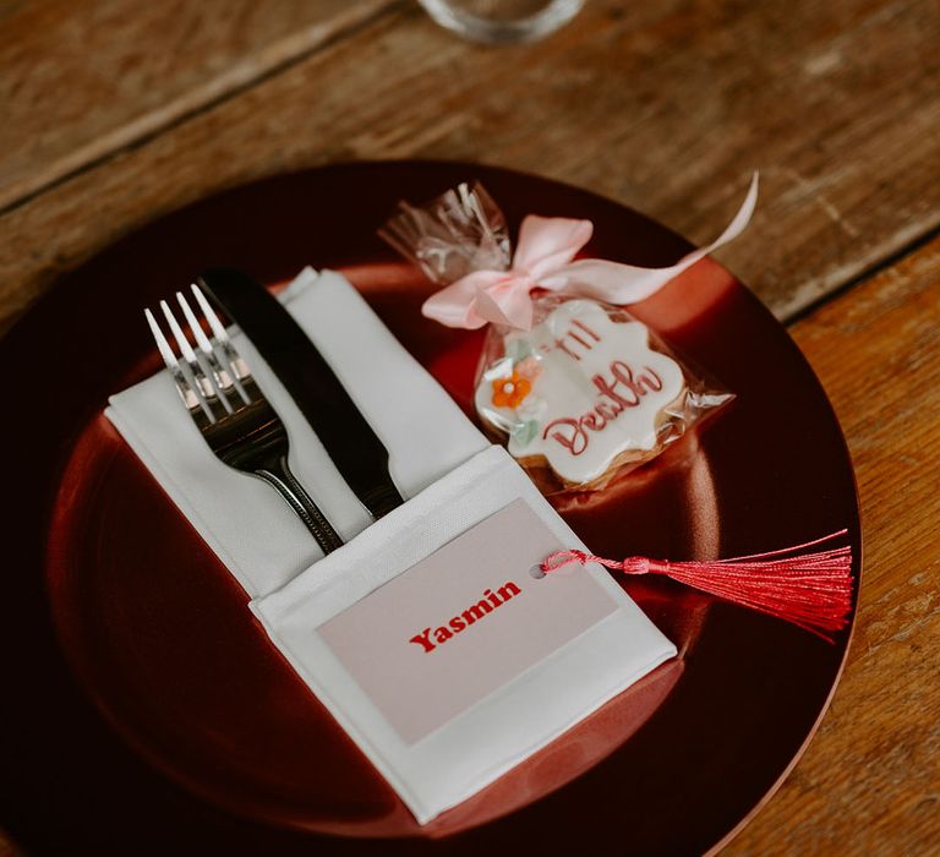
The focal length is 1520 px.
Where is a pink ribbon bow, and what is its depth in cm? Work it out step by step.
Location: (561, 273)
Edge pixels: (421, 307), (747, 224)
Span in the image = √((747 - 421)² + (307 - 224)²) = 336 px
Actual span ≈ 13.1 cm
Distance = focal length · actual span / span in the image = 1520 · 13.1 / 336 = 59.3 cm
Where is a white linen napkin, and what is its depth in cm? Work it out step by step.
Location: (384, 549)
Edge pixels: (164, 372), (551, 740)
Span in the image = √((551 - 164)² + (740 - 372)²) = 534 px
Actual span ≈ 19.3 cm
Distance = focal length · actual span / span in the image = 1520 · 19.3 / 534 = 54.9 cm
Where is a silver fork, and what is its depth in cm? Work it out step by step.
Location: (233, 409)
Edge pixels: (162, 301), (328, 551)
Span in the image = √((328 - 162)² + (551 - 301)²) = 300 px
Actual span ≈ 11.3 cm
Distance = focal length · actual span / span in the image = 1520 · 11.3 / 300 = 57.3 cm
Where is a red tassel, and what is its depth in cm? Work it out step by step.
Location: (759, 582)
Edge pixels: (548, 557), (850, 591)
Span in the image = √((850 - 548)² + (591 - 557)²) = 304 px
Actual span ≈ 10.8 cm
Distance = focal length · actual span / span in the image = 1520 · 10.8 / 304 = 54.0 cm
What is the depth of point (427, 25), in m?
0.722
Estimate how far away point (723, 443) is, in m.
0.574
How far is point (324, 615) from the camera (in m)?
0.531
